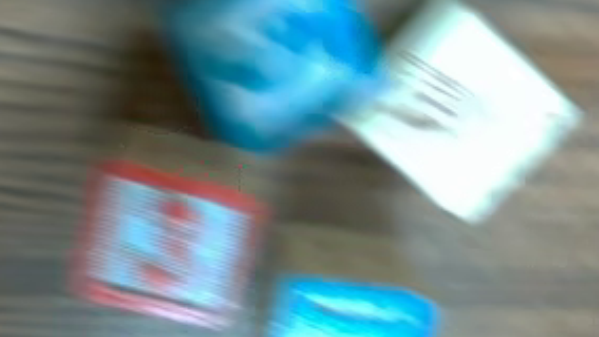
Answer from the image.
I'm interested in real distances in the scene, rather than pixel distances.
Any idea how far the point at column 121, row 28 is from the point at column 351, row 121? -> 5.5 cm
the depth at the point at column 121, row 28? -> 14.5 cm
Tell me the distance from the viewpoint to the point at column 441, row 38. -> 12.2 cm
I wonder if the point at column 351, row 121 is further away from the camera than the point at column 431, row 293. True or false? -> False
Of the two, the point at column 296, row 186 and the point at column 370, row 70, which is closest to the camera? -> The point at column 370, row 70
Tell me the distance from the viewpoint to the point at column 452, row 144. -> 12.8 cm
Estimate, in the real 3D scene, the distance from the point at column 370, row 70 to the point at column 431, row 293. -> 7.2 cm
